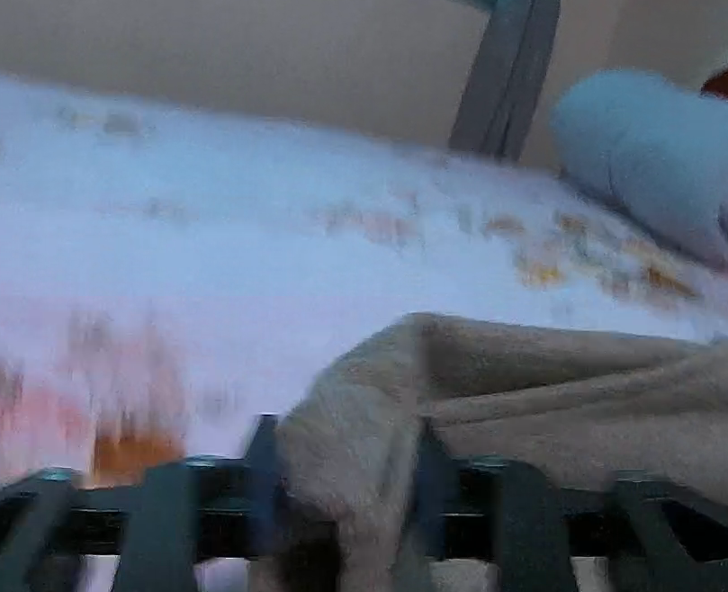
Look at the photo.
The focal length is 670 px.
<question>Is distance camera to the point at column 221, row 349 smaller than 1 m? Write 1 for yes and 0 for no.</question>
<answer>1</answer>
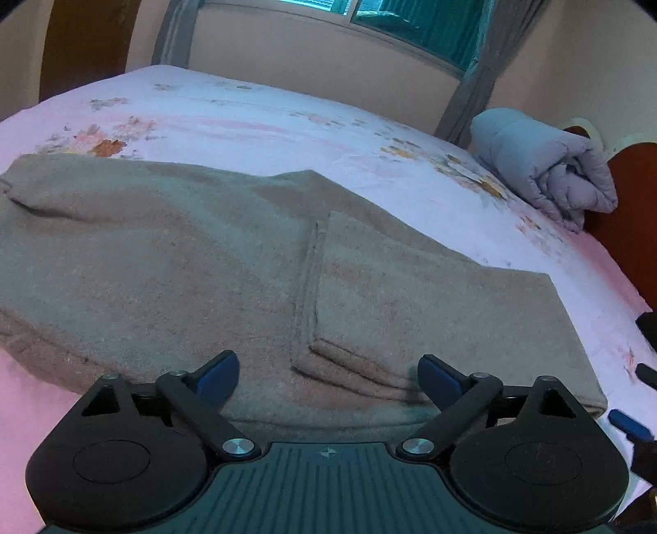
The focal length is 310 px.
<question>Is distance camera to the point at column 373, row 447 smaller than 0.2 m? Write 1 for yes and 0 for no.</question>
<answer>1</answer>
